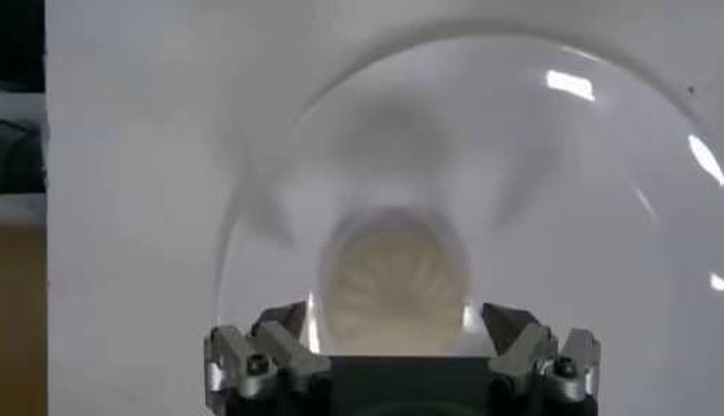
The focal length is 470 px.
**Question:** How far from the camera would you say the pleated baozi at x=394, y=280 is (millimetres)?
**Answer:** 273 mm.

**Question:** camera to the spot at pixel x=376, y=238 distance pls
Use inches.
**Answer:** 10.8 in.

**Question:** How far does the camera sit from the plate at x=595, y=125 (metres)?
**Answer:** 0.281 m.

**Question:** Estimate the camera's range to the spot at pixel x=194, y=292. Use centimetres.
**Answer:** 27.6 cm.

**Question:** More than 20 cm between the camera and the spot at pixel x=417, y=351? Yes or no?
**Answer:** Yes.

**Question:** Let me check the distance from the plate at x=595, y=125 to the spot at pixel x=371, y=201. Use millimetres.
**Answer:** 146 mm.

